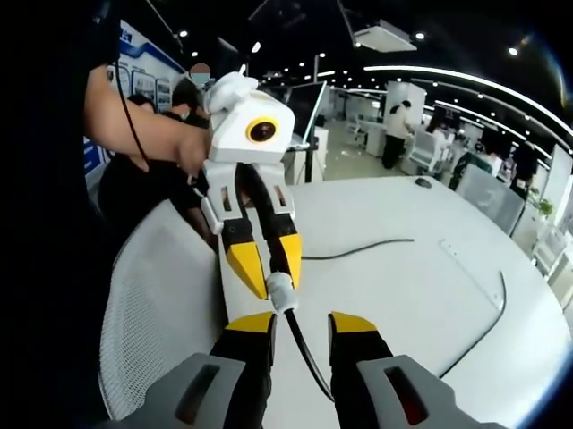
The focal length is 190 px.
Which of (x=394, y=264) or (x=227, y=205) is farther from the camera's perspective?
(x=394, y=264)

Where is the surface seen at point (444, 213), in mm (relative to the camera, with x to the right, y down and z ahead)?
(615, -39, 601)

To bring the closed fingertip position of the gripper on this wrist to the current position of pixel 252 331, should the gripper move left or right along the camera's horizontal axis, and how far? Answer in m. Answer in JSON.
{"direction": "left", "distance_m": 0.024}

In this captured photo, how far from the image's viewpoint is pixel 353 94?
4358 millimetres

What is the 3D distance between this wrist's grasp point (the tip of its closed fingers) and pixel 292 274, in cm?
2.9

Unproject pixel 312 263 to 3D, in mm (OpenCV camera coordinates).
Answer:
(36, 85, 389)

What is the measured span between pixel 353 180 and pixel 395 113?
9.655ft

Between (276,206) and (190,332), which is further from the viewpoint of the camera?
(190,332)

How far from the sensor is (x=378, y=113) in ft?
13.907

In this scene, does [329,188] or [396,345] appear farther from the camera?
[329,188]

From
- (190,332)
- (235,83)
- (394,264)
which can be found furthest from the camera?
(394,264)

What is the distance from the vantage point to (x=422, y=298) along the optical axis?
1.007 feet

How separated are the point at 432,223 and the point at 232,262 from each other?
660 mm

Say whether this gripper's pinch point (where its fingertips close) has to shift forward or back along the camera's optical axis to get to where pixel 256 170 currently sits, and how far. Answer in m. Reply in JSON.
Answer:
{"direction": "forward", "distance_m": 0.045}

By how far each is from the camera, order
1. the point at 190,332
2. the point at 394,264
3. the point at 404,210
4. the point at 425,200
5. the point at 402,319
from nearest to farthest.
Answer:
the point at 190,332 < the point at 402,319 < the point at 394,264 < the point at 404,210 < the point at 425,200

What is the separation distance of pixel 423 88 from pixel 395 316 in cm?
573.9

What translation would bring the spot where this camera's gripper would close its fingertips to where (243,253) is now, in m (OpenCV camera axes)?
(-0.042, -0.039, 0.008)

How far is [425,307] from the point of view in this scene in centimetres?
28.8

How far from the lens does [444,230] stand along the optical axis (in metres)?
0.507

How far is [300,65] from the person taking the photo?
3.736 m

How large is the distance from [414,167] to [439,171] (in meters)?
0.441

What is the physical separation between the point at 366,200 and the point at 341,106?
5.367 meters

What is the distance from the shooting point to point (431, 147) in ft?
6.874

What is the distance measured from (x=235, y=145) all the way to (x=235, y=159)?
1.7 centimetres

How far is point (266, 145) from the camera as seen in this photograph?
148mm

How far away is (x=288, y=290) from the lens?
0.416 ft

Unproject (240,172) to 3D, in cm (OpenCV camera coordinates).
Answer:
(-5.2, -4.8, 17.2)
